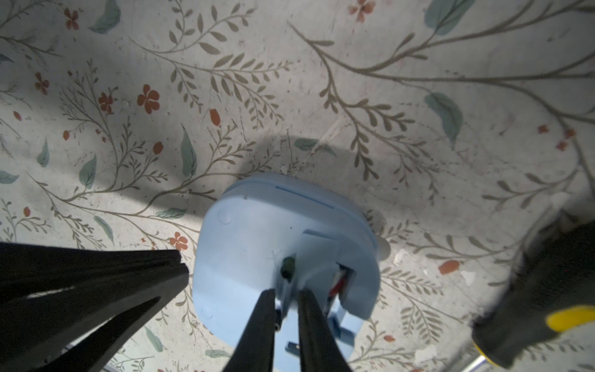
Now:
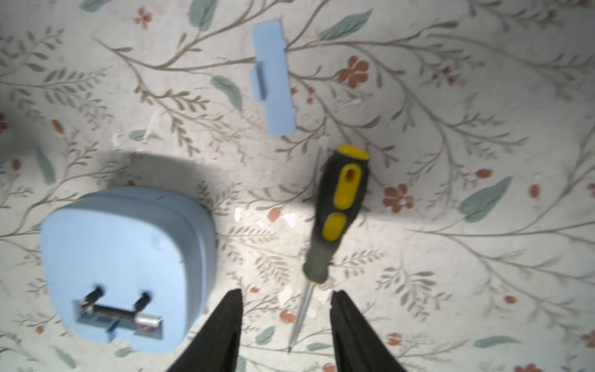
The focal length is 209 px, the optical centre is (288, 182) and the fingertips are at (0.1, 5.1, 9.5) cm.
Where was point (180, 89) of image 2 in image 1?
[380, 101]
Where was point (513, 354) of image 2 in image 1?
out of view
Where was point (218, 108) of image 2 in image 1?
[423, 131]
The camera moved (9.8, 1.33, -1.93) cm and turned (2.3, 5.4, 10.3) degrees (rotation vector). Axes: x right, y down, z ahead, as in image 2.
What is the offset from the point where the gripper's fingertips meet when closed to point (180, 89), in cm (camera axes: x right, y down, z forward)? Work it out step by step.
Match in image 1: (380, 101)
Lens distortion: small
With the camera's turn undone = (380, 101) rotated by (-2.3, -5.4, -10.3) degrees = (342, 100)
Shift in x = 342 - 180 = 162 px
Pixels from centre = 342 - 288 = 54 px
Depth = (focal length * move right - pixels from centre * move ahead) / shift = (209 * 9.8 - 54 * (-1.93)) / 162 = (2048.2 - (-104.22)) / 162 = 2152.42 / 162 = 13.3 cm
Right of the camera: about -6.9 cm
Down from the camera: about -5.5 cm
Offset = (right, down, depth) - fingertips = (-6.9, -5.5, 13.3) - (0.1, 5.1, 9.5) = (-7.0, -10.6, 3.8) cm
Between the fingers? no
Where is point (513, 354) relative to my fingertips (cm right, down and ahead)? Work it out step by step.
Match in image 1: out of view, so can't triangulate
Estimated depth: about 15.5 cm
Right of the camera: about 16.7 cm
Down from the camera: about 11.9 cm
Offset = (right, down, depth) - fingertips = (16.7, 11.9, 15.5) - (0.1, 5.1, 9.5) = (16.6, 6.8, 6.0) cm
Between the fingers? no
